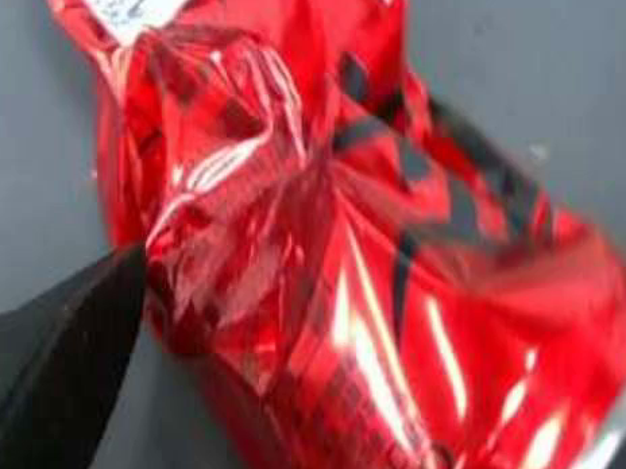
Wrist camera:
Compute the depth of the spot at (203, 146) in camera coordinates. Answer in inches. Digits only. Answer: 4.4
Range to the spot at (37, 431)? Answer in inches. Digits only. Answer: 3.4
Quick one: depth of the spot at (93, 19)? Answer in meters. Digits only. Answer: 0.122
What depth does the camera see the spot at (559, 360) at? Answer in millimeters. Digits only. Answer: 90
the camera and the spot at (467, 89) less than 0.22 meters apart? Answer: yes
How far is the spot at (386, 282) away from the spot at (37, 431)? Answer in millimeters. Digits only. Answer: 49
